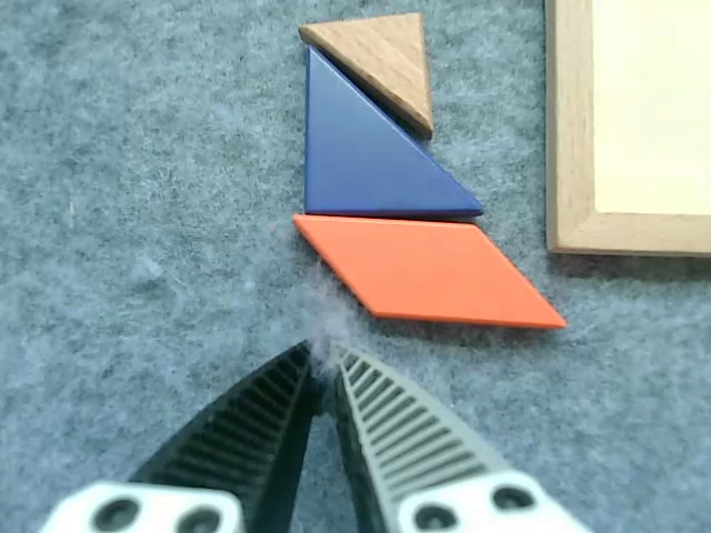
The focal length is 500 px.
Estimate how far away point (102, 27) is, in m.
0.15
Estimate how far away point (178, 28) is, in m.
0.15
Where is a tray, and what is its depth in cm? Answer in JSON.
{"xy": [570, 122], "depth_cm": 13.0}
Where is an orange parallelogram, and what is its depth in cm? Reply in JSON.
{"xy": [428, 273], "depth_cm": 12.5}
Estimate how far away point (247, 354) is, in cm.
13.4
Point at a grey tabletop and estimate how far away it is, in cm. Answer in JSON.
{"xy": [133, 222], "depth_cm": 14.1}
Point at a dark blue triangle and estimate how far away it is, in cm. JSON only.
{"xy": [362, 157], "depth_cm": 13.0}
